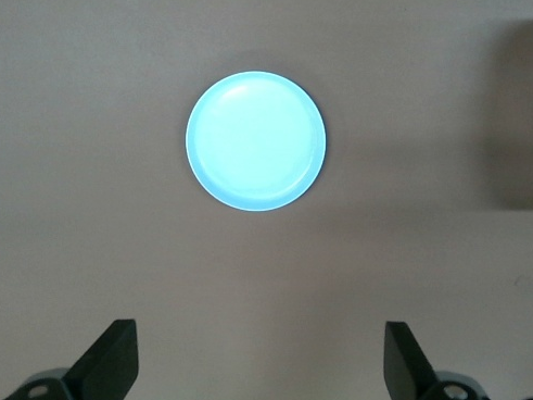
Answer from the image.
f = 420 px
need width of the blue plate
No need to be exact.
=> From the image, the width of the blue plate is estimated at 7 in.
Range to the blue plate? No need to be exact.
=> From the viewpoint of this photo, the blue plate is 23 in away.
